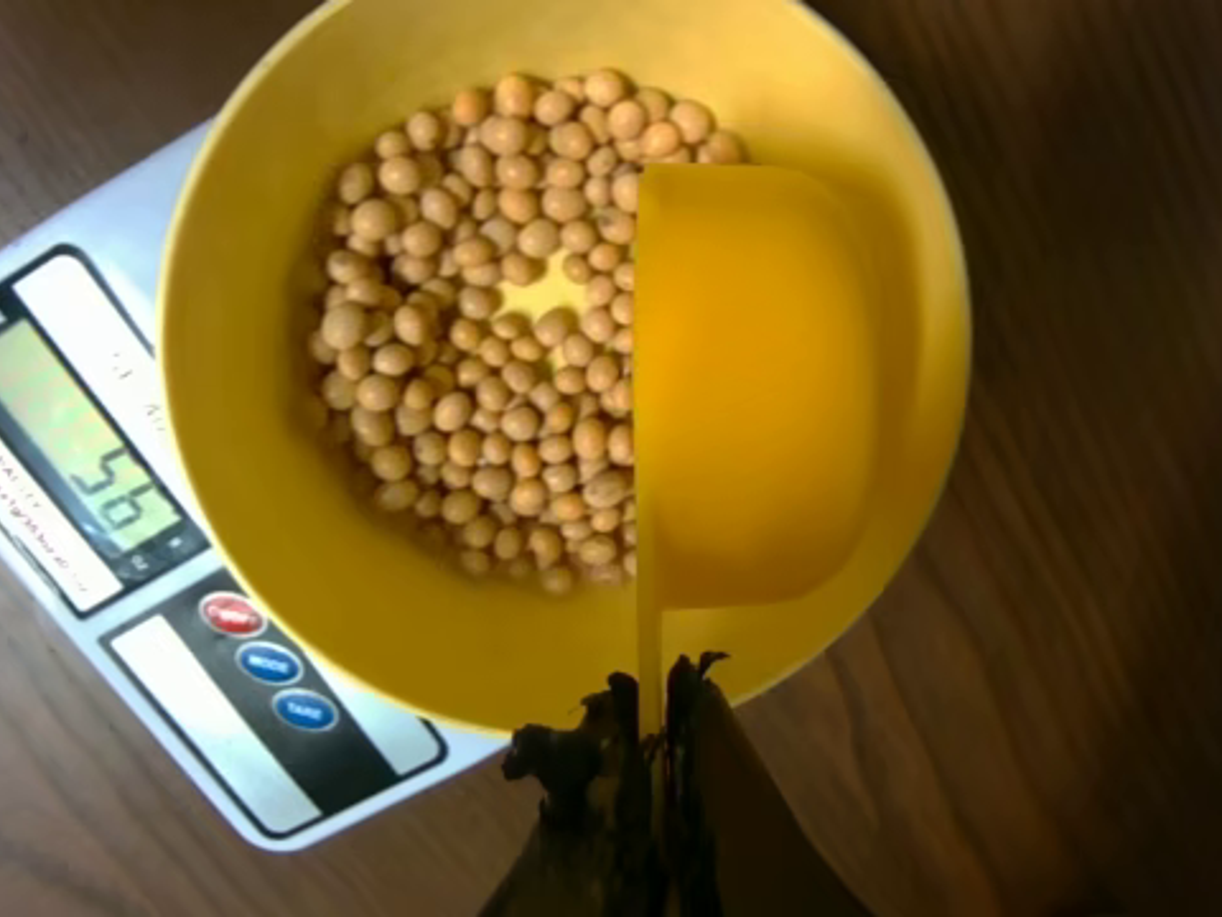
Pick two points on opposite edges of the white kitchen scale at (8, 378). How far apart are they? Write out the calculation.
Physical size ≈ 15.5 cm
Opposite edges: (22, 238), (318, 842)
Apparent size = √((318 - 22)² + (842 - 238)²) = 673 px
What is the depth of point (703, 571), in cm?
9.9
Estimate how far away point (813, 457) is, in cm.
9.6
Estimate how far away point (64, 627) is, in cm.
19.0
